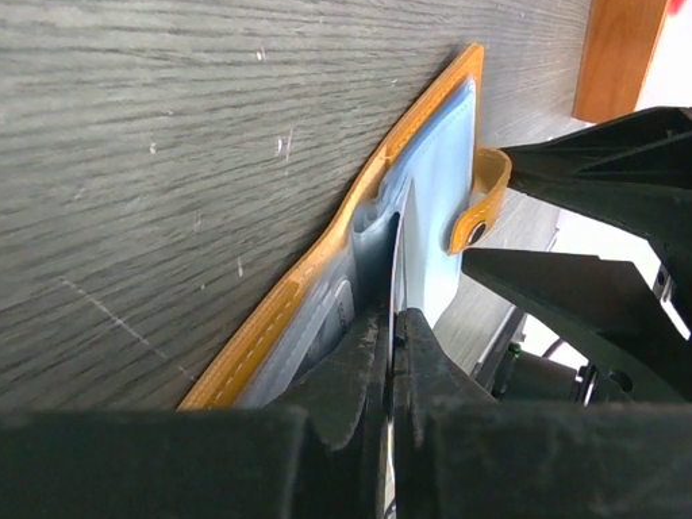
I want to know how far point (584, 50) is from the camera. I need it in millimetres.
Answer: 426
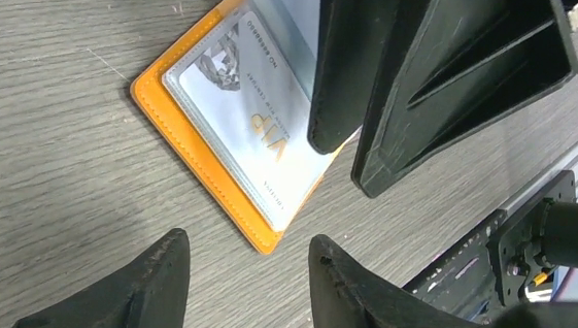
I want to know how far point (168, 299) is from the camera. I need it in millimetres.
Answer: 105
